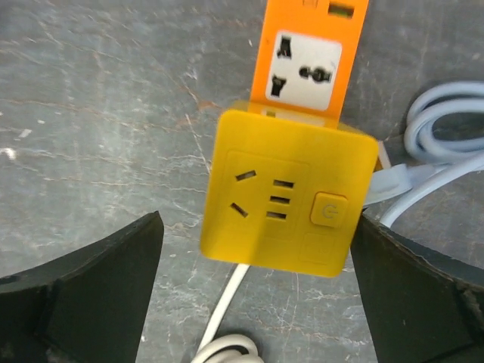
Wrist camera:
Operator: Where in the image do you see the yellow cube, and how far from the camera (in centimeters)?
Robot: [283, 205], 12 cm
